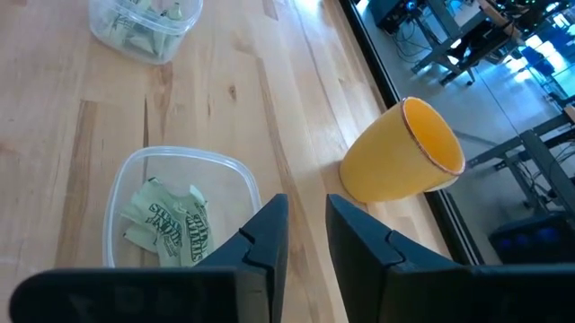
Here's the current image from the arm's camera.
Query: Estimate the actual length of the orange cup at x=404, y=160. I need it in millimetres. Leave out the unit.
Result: 120
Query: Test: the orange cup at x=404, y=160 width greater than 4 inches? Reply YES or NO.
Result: NO
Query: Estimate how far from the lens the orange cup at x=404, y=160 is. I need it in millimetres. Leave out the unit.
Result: 254
